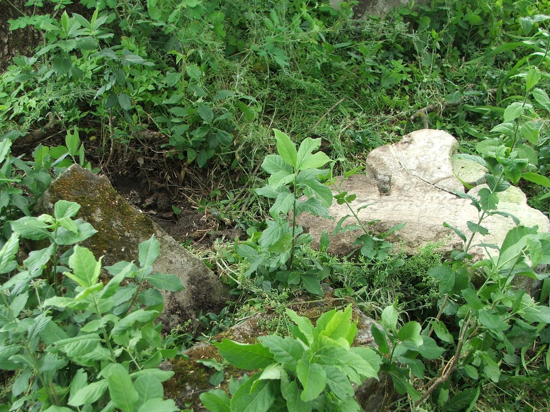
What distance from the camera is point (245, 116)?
327cm

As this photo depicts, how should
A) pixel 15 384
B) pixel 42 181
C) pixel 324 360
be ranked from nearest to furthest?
pixel 324 360 → pixel 15 384 → pixel 42 181

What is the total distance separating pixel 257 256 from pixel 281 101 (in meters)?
1.72

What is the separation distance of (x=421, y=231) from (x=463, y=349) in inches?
27.1

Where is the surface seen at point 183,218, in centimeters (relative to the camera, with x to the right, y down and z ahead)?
(-59, 8, 305)

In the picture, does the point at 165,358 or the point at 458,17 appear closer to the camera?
the point at 165,358

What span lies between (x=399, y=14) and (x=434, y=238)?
245cm

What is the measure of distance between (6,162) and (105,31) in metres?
1.37

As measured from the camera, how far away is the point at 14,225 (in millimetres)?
1665

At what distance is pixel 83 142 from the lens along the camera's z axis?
3104 millimetres

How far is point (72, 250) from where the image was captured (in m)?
1.87

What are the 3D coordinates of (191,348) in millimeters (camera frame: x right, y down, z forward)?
(-348, 592, 1972)

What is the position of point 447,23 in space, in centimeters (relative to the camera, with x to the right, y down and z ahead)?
(149, -157, 416)

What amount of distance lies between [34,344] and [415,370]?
137cm

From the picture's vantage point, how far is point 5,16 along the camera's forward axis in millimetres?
3329

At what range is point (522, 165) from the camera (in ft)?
6.34

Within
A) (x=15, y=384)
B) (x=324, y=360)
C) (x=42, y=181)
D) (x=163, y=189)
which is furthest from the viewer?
(x=163, y=189)

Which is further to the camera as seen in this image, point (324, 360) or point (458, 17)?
point (458, 17)

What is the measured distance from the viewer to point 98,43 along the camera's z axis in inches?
113

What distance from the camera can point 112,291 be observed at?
4.49 ft

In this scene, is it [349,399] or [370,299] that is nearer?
[349,399]

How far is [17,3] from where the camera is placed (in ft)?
11.0

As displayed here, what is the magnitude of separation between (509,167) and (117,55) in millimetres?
2234
